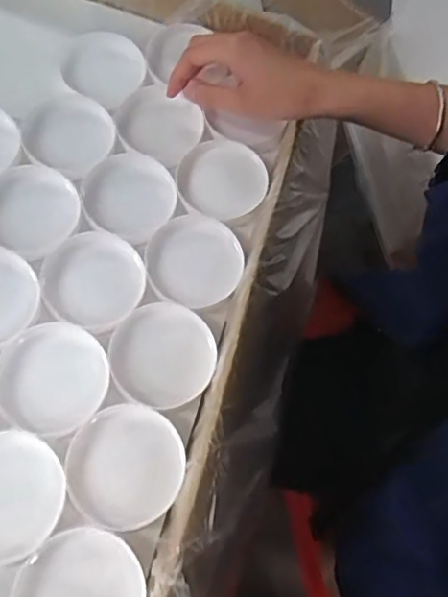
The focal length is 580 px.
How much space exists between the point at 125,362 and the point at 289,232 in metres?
0.16

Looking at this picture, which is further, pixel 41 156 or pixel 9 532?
pixel 41 156

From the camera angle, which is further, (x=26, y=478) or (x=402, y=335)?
(x=402, y=335)

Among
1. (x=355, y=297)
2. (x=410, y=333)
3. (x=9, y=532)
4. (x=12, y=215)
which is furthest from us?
(x=355, y=297)

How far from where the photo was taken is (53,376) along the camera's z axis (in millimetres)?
422

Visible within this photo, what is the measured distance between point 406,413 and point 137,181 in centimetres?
30.7

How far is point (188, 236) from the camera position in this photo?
477 mm

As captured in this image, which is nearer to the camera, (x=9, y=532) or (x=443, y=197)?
(x=443, y=197)

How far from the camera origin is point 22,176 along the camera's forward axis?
47.1cm

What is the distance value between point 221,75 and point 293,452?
363mm

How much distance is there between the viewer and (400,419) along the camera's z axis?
516mm

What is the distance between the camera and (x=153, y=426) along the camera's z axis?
0.42m

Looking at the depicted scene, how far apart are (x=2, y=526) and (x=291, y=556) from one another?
2.357 feet

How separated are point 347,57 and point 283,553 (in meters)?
0.90

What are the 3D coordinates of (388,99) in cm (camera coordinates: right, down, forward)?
(13.2, -16.0, 45.3)

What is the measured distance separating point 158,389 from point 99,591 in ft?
0.43

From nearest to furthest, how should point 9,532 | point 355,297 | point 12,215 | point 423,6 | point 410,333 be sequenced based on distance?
point 9,532 < point 12,215 < point 410,333 < point 355,297 < point 423,6

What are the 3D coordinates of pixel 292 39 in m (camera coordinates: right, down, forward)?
(0.063, -0.240, 0.518)

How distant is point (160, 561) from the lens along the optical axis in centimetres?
36.1

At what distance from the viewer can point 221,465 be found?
1.246 ft

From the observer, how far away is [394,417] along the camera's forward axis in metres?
0.52

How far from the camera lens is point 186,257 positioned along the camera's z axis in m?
0.47

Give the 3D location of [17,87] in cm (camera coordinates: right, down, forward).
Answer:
(-19.3, -19.7, 52.8)
